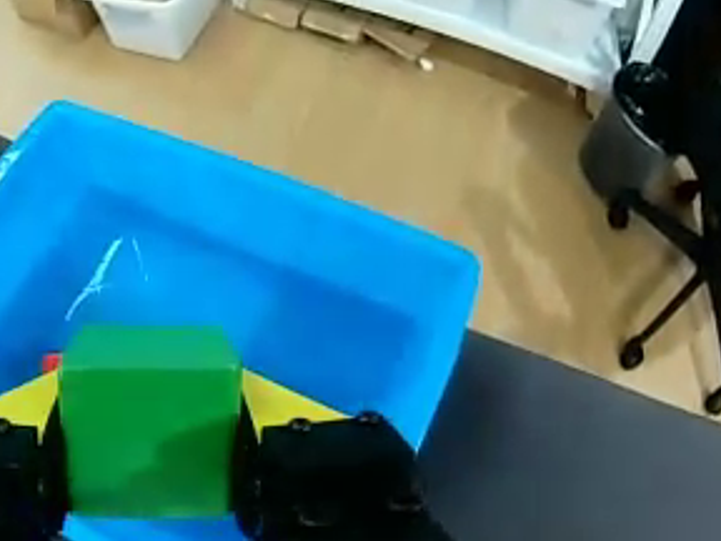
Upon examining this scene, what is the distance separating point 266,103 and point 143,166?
3.404ft

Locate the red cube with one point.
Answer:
[51,359]

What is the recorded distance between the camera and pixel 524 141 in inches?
49.49

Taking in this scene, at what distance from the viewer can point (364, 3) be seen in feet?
4.06

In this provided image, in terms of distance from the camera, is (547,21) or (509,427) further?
(547,21)

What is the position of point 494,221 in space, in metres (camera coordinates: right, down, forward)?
(0.303, -0.096, 1.156)

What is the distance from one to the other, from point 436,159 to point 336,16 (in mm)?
482

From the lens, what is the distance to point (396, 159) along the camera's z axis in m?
1.19

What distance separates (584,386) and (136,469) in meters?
0.26

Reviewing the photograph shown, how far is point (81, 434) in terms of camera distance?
86 mm

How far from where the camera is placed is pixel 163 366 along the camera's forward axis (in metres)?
0.09

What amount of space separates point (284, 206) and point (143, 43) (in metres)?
1.23

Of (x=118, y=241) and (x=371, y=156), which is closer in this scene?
(x=118, y=241)

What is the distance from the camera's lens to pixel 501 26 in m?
1.21

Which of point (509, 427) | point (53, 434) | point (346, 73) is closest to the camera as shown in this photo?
point (53, 434)

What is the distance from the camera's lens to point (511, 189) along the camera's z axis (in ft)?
3.93

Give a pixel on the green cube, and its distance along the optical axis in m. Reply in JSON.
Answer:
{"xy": [151, 417], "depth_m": 0.090}

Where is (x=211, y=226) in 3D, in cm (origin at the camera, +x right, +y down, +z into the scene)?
(-7.7, -2.3, 26.7)

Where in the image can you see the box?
[176, 329]

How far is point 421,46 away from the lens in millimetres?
1296
